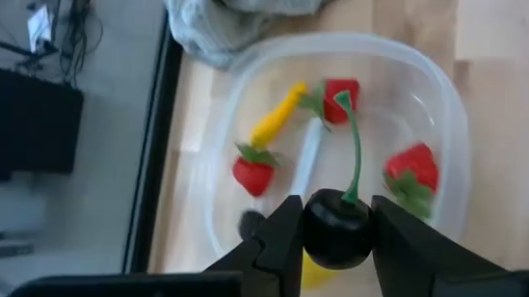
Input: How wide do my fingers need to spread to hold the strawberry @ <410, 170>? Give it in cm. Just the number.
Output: 2.9
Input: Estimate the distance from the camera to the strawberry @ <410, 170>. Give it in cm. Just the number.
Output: 19.2
